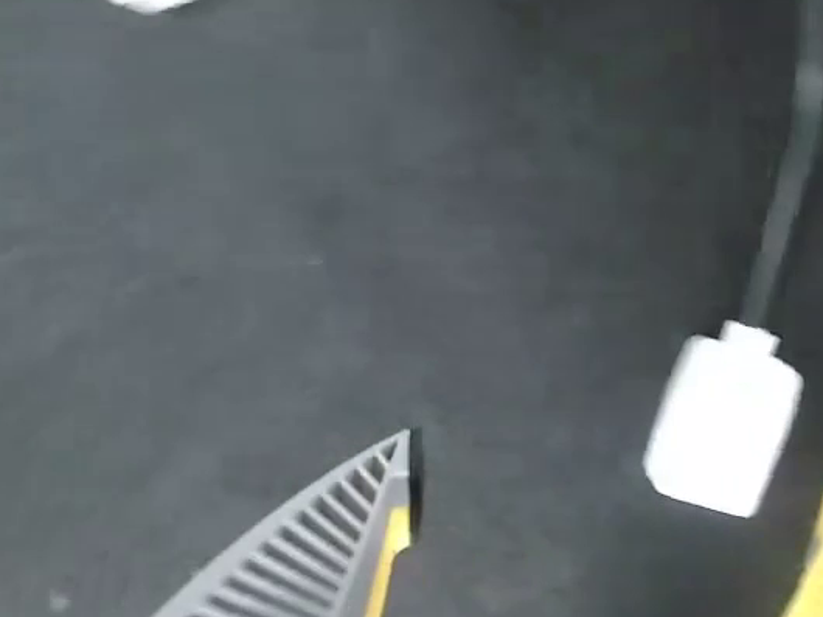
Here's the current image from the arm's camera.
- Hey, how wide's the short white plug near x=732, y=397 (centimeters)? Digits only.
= 3.7
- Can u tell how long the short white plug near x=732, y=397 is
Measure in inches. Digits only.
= 2.2
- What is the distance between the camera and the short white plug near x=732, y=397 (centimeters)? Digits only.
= 20.7
